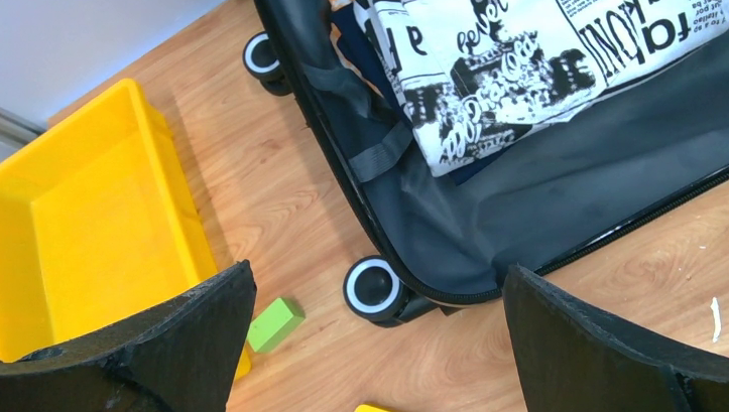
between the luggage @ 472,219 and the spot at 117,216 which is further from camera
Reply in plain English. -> The spot at 117,216 is the more distant one.
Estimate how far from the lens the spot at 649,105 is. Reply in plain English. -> That's 0.357 metres.
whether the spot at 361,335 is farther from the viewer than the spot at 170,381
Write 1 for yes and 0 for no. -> 1
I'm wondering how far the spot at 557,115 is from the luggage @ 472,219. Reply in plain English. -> They're about 0.111 metres apart.
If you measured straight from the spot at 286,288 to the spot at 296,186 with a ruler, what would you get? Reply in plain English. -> Best guess: 0.108 metres.
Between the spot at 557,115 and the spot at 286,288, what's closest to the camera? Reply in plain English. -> The spot at 557,115 is the nearer one.
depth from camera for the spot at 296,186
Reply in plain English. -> I'd say 0.466 metres.
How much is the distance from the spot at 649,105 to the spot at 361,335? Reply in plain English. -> Around 0.319 metres.
